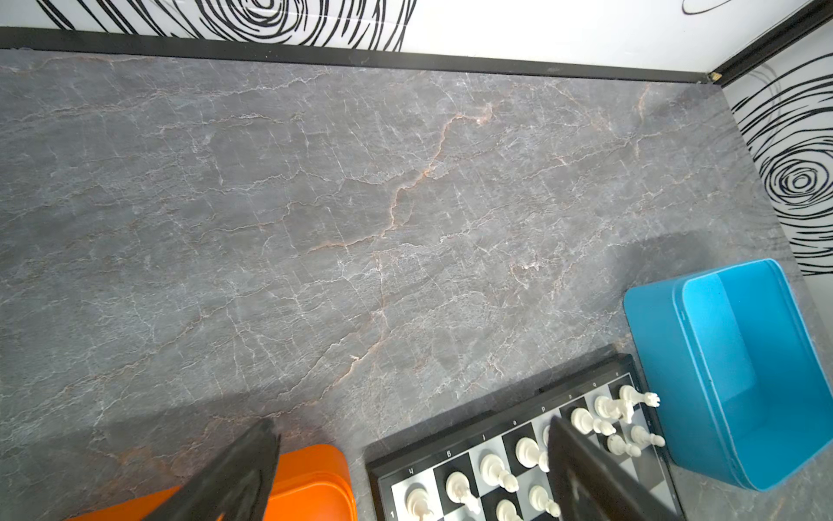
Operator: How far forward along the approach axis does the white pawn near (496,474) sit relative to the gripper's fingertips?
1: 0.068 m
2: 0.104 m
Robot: 1
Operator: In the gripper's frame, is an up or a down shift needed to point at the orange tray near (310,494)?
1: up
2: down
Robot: 2
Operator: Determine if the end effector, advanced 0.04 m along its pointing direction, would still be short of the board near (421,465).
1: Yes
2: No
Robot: 1
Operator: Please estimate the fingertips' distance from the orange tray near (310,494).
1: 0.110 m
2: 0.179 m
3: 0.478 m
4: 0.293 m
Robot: 1
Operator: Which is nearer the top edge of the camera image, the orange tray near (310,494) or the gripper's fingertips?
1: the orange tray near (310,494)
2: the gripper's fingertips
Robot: 2
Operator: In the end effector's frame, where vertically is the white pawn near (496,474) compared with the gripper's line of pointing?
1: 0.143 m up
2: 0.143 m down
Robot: 2
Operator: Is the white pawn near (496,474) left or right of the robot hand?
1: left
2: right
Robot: 2
